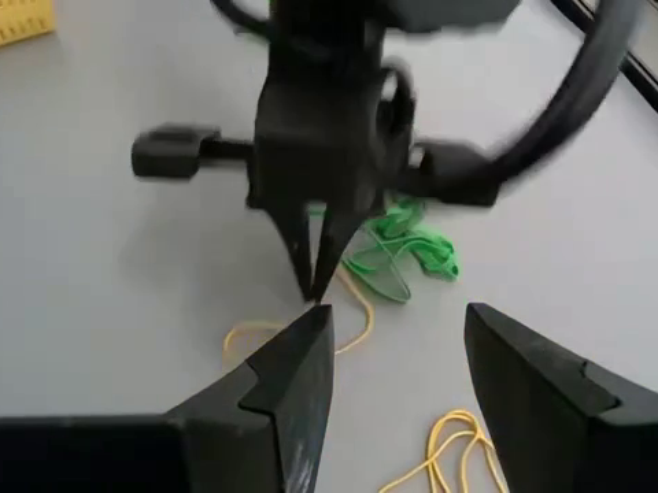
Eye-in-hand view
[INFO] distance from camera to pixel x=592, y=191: 392mm.
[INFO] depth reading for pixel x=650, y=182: 409mm.
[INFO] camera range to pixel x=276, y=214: 241mm.
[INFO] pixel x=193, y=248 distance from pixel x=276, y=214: 91mm.
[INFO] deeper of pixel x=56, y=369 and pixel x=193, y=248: Pixel x=193, y=248.
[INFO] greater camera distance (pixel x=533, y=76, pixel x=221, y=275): Pixel x=533, y=76.
